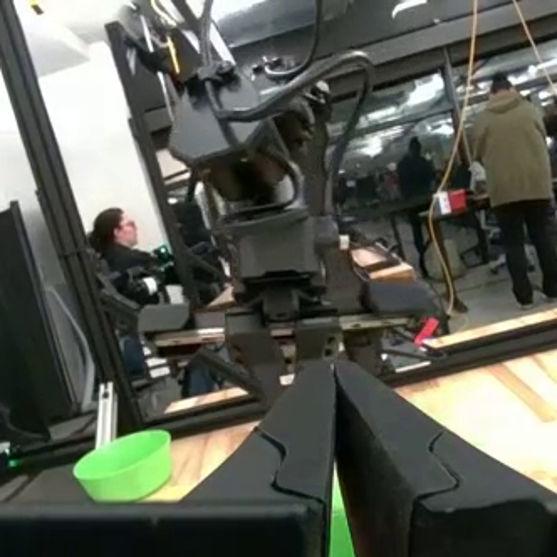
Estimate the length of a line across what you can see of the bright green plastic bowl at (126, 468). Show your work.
Real size ≈ 10.2 cm
Opposite edges: (80, 483), (170, 455)
Apparent size = √((170 - 80)² + (483 - 455)²) = 94 px
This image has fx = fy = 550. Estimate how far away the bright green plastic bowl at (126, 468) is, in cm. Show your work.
Depth = focal length × real size / apparent size = 550 × 10.2 / 94 = 59.7 cm
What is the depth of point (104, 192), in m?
3.526
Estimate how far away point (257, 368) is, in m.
0.349
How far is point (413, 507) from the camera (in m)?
0.063
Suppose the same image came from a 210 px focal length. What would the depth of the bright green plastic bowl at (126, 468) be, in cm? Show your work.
Depth = focal length × real size / apparent size = 210 × 10.2 / 94 = 22.8 cm
